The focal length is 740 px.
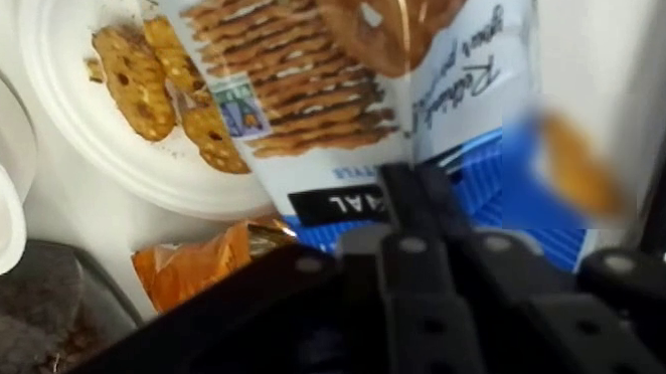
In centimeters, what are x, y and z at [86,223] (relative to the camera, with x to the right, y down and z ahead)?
(-14.3, 2.1, 41.9)

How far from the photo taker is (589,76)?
0.863 feet

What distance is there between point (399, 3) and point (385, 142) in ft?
0.10

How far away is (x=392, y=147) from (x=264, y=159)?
0.102 feet

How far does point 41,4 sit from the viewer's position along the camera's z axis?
0.31m

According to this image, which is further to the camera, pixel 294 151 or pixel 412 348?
pixel 294 151

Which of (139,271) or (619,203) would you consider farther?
(139,271)

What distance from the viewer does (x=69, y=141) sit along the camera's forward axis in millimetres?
375

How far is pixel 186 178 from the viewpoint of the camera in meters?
0.36

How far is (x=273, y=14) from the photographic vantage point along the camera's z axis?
0.503ft

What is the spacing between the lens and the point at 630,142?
275 millimetres

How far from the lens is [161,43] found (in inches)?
11.50

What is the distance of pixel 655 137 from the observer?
27.1 cm

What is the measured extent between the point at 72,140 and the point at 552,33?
22.6 centimetres

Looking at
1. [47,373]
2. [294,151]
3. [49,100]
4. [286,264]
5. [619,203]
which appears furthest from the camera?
[47,373]

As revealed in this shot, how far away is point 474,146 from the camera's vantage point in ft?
0.54

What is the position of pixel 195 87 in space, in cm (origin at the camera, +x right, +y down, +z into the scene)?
(-5.8, -4.2, 30.7)

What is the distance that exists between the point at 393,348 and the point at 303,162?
0.08 meters

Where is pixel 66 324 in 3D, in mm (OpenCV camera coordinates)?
(-142, 73, 386)

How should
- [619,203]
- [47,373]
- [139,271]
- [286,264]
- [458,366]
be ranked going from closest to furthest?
[458,366] → [286,264] → [619,203] → [47,373] → [139,271]

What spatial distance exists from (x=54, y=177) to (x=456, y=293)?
1.078ft

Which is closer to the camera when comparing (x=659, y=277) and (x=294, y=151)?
(x=659, y=277)

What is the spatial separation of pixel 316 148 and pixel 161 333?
2.92 inches
